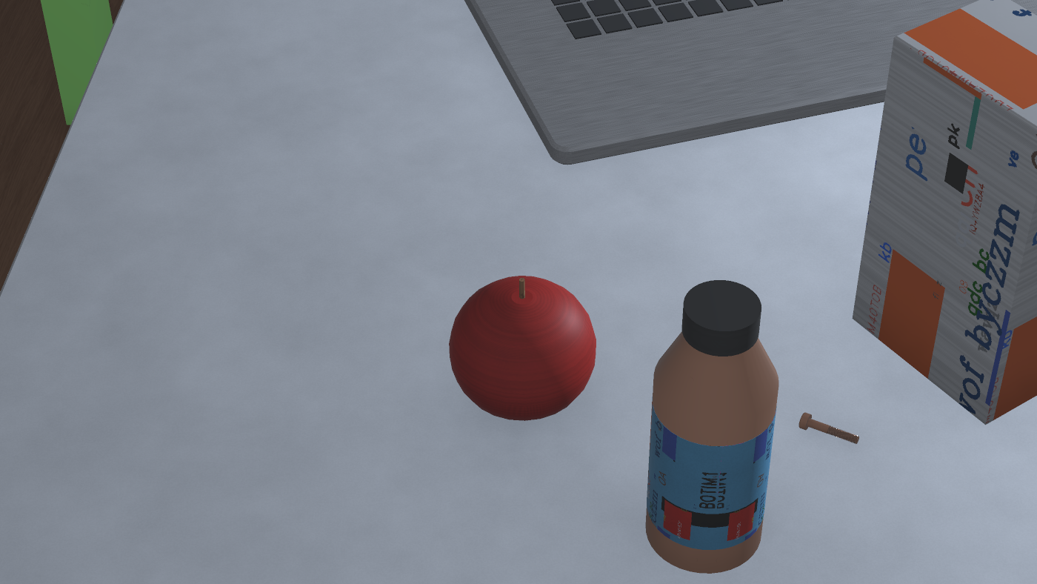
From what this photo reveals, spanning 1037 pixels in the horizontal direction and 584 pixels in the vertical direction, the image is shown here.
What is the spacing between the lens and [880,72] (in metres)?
1.03

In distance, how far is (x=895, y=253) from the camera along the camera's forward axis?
0.84m

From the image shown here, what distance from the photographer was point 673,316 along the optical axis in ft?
2.93

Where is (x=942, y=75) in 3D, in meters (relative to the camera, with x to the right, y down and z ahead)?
(0.178, -0.090, 0.768)

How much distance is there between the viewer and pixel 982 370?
2.696 feet

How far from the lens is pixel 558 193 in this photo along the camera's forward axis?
38.12 inches

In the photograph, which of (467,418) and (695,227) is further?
(695,227)

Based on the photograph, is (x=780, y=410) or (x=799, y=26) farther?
(x=799, y=26)

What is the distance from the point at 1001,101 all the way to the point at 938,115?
0.123ft

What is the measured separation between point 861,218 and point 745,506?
0.826ft

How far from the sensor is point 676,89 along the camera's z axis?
101.9 centimetres

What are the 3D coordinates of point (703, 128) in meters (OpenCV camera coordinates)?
(0.101, -0.089, 0.998)

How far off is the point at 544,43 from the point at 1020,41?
1.120 ft

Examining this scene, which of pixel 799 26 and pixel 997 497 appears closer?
pixel 997 497

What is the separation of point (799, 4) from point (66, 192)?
43.7 cm

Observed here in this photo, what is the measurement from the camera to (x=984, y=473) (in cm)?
81.3

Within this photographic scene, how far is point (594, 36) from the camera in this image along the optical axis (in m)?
1.06

